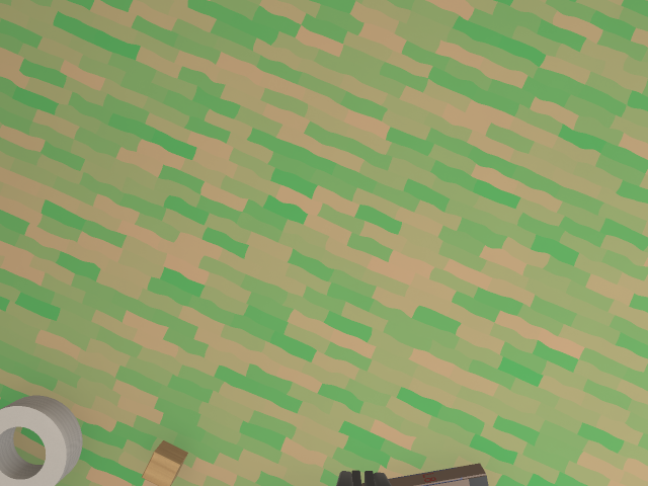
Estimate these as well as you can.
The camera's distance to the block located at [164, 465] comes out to 31 cm.
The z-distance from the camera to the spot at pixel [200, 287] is 32 cm.
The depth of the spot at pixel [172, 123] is 32 cm.
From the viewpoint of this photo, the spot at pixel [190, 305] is 32 cm away.
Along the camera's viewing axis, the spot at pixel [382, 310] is 32 cm out.
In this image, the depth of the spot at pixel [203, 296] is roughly 32 cm.
